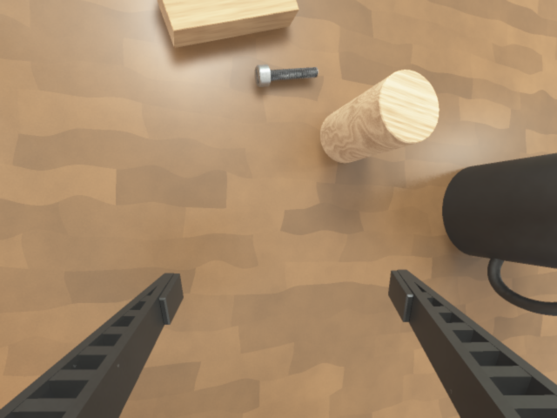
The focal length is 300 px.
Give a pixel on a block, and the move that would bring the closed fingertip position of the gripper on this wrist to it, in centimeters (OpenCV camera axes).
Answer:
(223,18), offset (-4.0, -15.8, 8.3)

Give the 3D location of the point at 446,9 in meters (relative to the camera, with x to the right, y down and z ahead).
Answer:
(0.163, -0.194, 0.289)

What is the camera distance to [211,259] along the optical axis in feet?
0.717

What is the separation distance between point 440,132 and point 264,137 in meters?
0.176

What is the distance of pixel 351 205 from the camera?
25.5 cm

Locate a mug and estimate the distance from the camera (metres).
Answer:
[506, 219], 0.228 metres

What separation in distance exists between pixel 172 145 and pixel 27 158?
0.282ft

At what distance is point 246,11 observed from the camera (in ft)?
0.676

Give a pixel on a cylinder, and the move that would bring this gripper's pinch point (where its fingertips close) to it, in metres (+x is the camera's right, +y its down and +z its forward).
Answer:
(382, 118), offset (0.058, -0.082, 0.054)

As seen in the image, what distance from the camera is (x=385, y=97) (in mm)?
172

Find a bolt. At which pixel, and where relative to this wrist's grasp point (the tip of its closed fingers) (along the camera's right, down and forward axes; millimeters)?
[268,75], offset (-10, -127, 99)

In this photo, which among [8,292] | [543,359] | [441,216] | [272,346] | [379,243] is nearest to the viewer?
[8,292]

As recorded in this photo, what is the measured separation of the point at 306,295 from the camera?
24.1 cm

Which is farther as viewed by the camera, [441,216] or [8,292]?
[441,216]

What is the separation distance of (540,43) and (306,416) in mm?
451

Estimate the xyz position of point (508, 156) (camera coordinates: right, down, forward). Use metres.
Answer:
(0.242, -0.055, 0.313)

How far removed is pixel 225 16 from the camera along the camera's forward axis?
201 millimetres

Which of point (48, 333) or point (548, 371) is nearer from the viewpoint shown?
point (48, 333)

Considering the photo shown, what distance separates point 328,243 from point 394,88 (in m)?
0.126

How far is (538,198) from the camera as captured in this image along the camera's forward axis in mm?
209

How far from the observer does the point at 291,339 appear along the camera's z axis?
23.7cm
